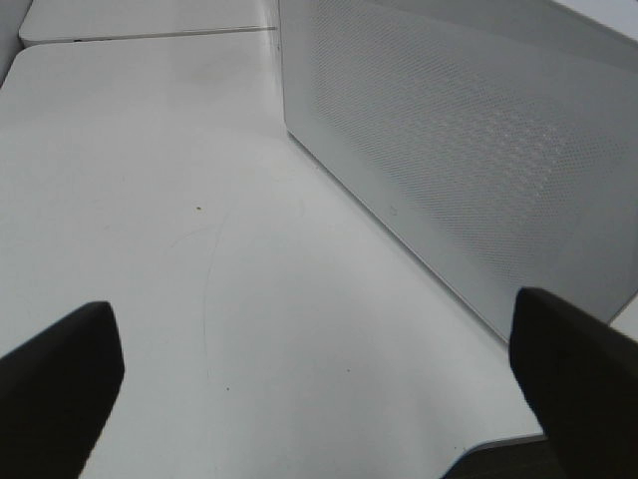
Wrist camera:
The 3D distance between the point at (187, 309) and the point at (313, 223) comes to 13.8cm.
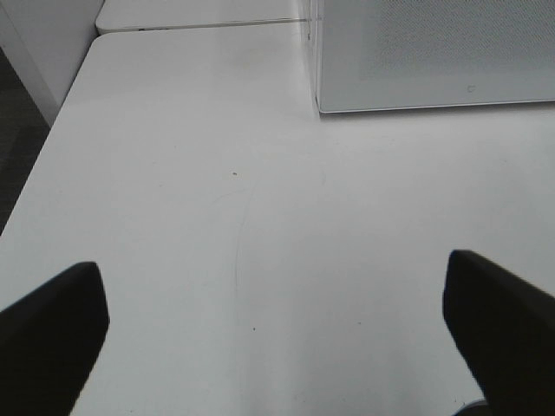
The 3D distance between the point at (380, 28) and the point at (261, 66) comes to 22.7cm.
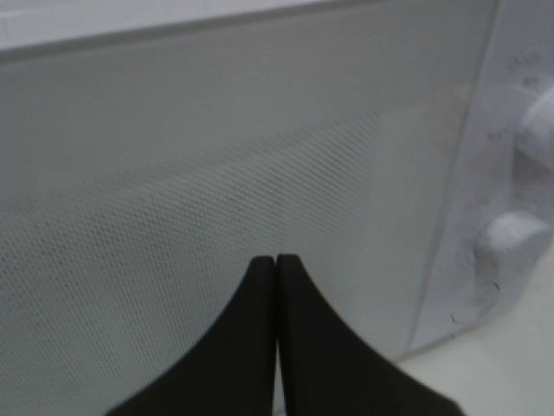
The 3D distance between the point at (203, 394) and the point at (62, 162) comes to 9.5cm.
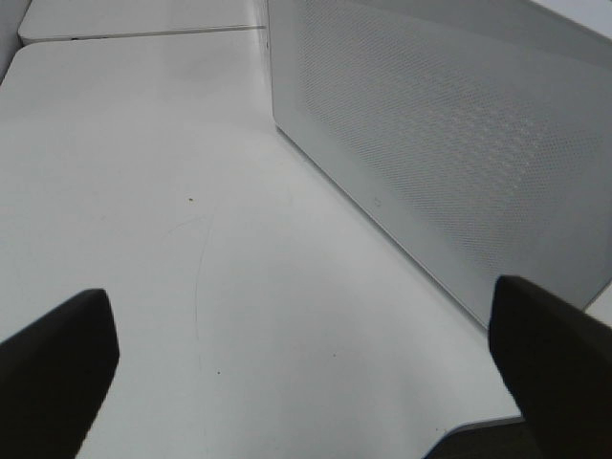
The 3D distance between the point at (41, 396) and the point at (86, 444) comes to 28.7cm.
